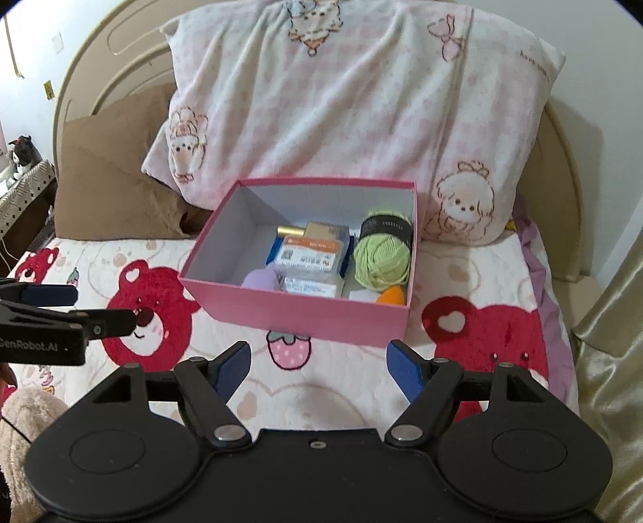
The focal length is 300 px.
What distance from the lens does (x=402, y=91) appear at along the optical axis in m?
0.33

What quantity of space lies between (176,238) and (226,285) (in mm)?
299

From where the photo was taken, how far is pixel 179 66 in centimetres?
37.4

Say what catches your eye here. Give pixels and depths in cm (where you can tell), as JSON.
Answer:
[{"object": "orange sponge", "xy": [392, 297]}, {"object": "brown pillow", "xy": [113, 181], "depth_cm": 53.2}, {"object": "pink cartoon pillow", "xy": [362, 101], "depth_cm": 35.9}, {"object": "pink open box", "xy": [306, 312], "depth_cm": 33.2}, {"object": "gold curtain", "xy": [611, 342]}, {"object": "bear-print blanket", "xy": [482, 282], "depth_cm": 38.8}]

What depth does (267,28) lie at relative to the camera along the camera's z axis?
320mm

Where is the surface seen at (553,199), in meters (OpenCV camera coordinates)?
(0.487, -0.169, 0.467)

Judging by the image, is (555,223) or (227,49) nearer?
(227,49)

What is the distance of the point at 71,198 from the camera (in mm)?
591

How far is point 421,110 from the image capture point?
33.7 centimetres

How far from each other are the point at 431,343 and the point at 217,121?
45.1 cm

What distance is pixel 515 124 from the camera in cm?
30.4

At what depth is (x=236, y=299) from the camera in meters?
0.35

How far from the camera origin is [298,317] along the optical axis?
1.139 ft

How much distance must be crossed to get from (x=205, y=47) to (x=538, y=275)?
24.45 inches

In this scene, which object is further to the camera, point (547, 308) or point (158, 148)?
point (158, 148)

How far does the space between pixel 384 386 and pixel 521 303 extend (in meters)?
0.23

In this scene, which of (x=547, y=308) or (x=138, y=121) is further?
(x=138, y=121)

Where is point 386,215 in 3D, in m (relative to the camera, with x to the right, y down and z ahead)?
(0.093, -0.090, 0.400)
